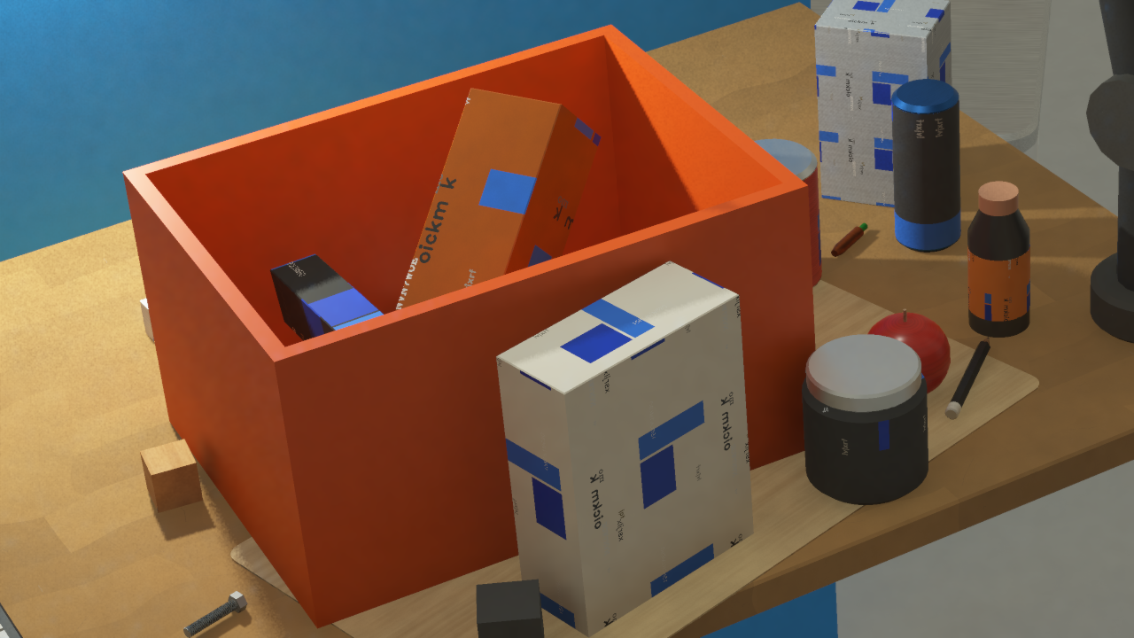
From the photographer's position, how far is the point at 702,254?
6.713ft

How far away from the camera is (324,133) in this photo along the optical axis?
220.6 centimetres

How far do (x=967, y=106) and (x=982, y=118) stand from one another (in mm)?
32

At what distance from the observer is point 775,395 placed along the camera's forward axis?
7.007ft

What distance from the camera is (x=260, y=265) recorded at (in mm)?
2234

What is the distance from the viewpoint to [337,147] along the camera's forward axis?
2.217 m

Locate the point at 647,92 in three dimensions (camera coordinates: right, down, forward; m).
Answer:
(0.060, -0.170, 2.237)

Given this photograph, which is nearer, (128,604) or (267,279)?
(128,604)

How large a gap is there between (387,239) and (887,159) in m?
0.436

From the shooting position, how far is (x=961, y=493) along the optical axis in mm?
2116

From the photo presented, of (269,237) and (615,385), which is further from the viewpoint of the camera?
(269,237)

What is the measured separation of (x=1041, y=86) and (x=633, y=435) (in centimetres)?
154.3

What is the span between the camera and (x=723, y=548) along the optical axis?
2075mm

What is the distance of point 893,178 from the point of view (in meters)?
2.442

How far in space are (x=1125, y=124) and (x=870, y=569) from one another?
130.1 centimetres

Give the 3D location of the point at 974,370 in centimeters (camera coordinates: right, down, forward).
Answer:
(30.5, 3.9, 222.7)

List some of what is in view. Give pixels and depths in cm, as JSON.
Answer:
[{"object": "plug", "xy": [849, 240], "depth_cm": 240.4}, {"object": "jar", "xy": [865, 419], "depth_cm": 206.6}]
